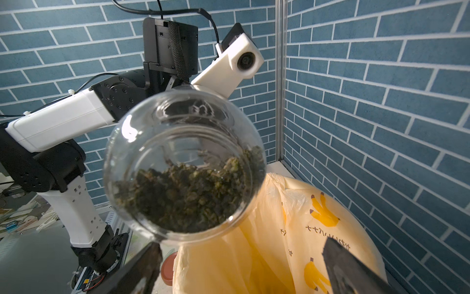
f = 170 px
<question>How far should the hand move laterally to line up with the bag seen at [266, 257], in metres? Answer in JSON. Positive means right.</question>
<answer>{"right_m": 0.063}</answer>
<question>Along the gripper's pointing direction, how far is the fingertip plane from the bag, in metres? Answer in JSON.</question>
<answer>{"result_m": 0.167}</answer>
